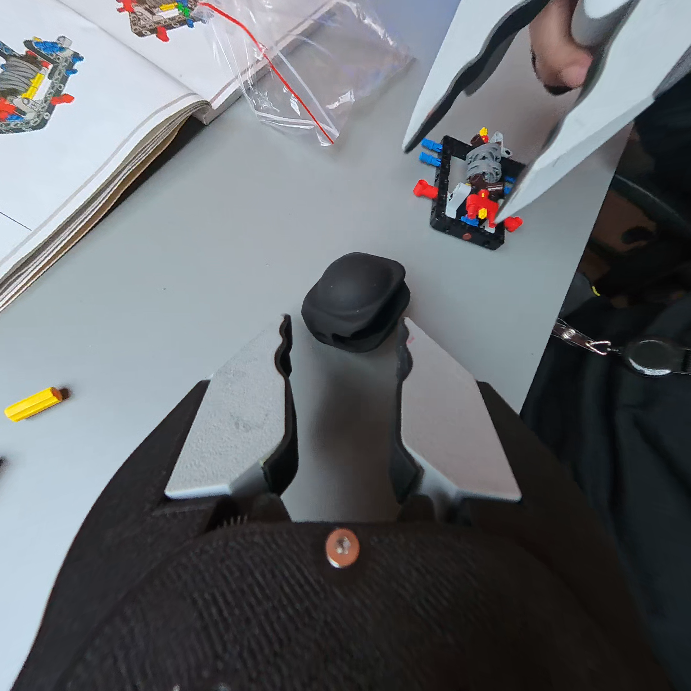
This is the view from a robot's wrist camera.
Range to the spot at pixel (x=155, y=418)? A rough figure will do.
14 cm.
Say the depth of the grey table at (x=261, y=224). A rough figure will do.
18 cm.
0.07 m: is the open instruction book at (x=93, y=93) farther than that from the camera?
Yes.
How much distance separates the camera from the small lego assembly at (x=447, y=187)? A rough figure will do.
21 cm.
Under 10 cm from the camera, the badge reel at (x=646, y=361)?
No.
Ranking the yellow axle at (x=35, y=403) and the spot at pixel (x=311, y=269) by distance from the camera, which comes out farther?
The spot at pixel (x=311, y=269).
